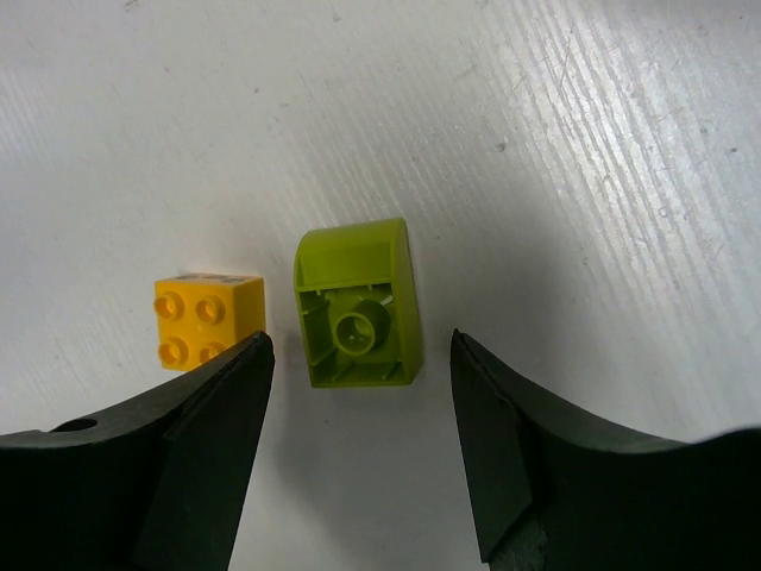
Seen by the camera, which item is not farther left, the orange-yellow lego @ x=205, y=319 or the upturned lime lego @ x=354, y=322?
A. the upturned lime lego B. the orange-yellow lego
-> A
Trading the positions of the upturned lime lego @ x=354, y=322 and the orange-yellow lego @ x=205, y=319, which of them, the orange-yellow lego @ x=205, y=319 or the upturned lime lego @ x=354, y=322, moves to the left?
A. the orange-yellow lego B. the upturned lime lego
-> B
